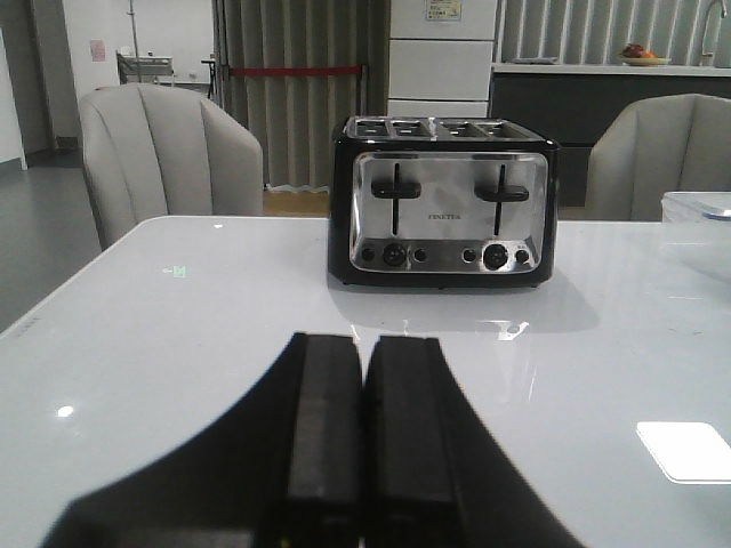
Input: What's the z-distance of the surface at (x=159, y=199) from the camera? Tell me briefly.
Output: The surface at (x=159, y=199) appears at a camera distance of 1549 millimeters.
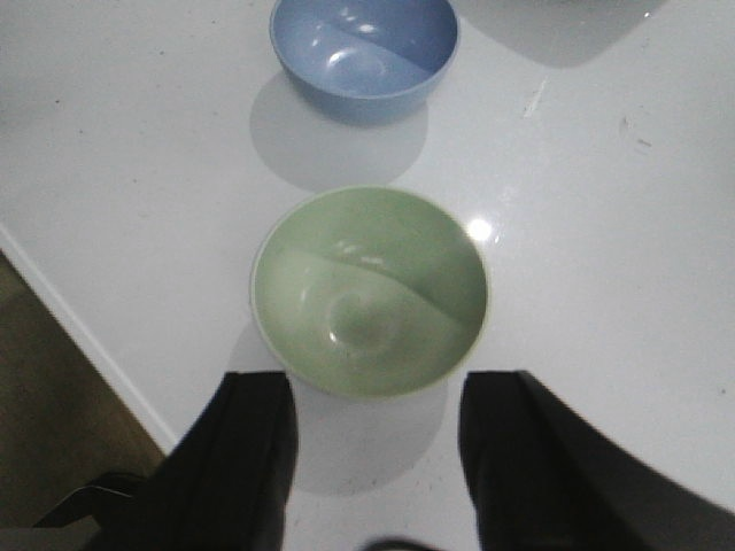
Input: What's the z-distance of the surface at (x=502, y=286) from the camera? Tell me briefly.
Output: The surface at (x=502, y=286) appears at a camera distance of 384 millimeters.
